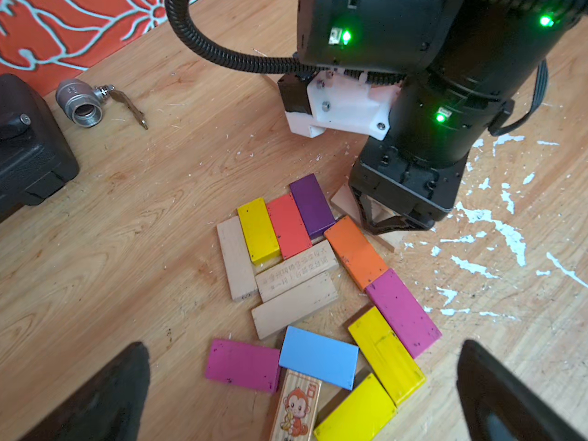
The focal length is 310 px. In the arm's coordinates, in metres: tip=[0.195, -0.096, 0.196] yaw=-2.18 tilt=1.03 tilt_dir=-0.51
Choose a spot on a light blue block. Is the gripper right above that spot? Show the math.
Light blue block: at (317, 356)
Going straight down, the gripper lands at: (341, 373)
Error right in the image: about -0.019 m
Error up in the image: about 0.011 m
Image right, in the arm's axes = (cos(yaw), sin(yaw)) = (cos(-2.18), sin(-2.18)) = (-0.572, -0.820)
Image up, in the arm's axes = (-sin(yaw), cos(yaw)) = (0.820, -0.572)
Move = error right * image right + error up * image up = -0.019 * (-0.572, -0.820) + 0.011 * (0.820, -0.572) = (0.020, 0.009) m
Goal = tip + move = (0.195, -0.096) + (0.020, 0.009) = (0.215, -0.087) m
Length of the move = sqrt(0.020^2 + 0.009^2) = 0.022 m
Lined up (within 0.02 m)? 0.022 >= 0.02, so no
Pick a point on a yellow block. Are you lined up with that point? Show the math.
Yellow block: at (381, 346)
Going straight down, the gripper lands at: (341, 373)
Error right in the image: about 0.032 m
Error up in the image: about 0.016 m
Image right, in the arm's axes = (cos(yaw), sin(yaw)) = (cos(-2.18), sin(-2.18)) = (-0.572, -0.820)
Image up, in the arm's axes = (-sin(yaw), cos(yaw)) = (0.820, -0.572)
Move = error right * image right + error up * image up = 0.032 * (-0.572, -0.820) + 0.016 * (0.820, -0.572) = (-0.005, -0.035) m
Goal = tip + move = (0.195, -0.096) + (-0.005, -0.035) = (0.190, -0.131) m
Length of the move = sqrt((-0.005)^2 + (-0.035)^2) = 0.035 m
Lined up (within 0.02 m)? 0.035 >= 0.02, so no
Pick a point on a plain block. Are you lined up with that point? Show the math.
Plain block: at (243, 364)
Going straight down, the gripper lands at: (341, 373)
Error right in the image: about -0.081 m
Error up in the image: about 0.007 m
Image right, in the arm's axes = (cos(yaw), sin(yaw)) = (cos(-2.18), sin(-2.18)) = (-0.572, -0.820)
Image up, in the arm's axes = (-sin(yaw), cos(yaw)) = (0.820, -0.572)
Move = error right * image right + error up * image up = -0.081 * (-0.572, -0.820) + 0.007 * (0.820, -0.572) = (0.052, 0.062) m
Goal = tip + move = (0.195, -0.096) + (0.052, 0.062) = (0.247, -0.034) m
Length of the move = sqrt(0.052^2 + 0.062^2) = 0.081 m
Lined up (within 0.02 m)? 0.081 >= 0.02, so no
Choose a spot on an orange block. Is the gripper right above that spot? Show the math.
Orange block: at (363, 262)
Going straight down, the gripper lands at: (341, 373)
Error right in the image: about 0.025 m
Error up in the image: about 0.081 m
Image right, in the arm's axes = (cos(yaw), sin(yaw)) = (cos(-2.18), sin(-2.18)) = (-0.572, -0.820)
Image up, in the arm's axes = (-sin(yaw), cos(yaw)) = (0.820, -0.572)
Move = error right * image right + error up * image up = 0.025 * (-0.572, -0.820) + 0.081 * (0.820, -0.572) = (0.052, -0.067) m
Goal = tip + move = (0.195, -0.096) + (0.052, -0.067) = (0.247, -0.163) m
Length of the move = sqrt(0.052^2 + (-0.067)^2) = 0.085 m
Lined up (within 0.02 m)? 0.085 >= 0.02, so no
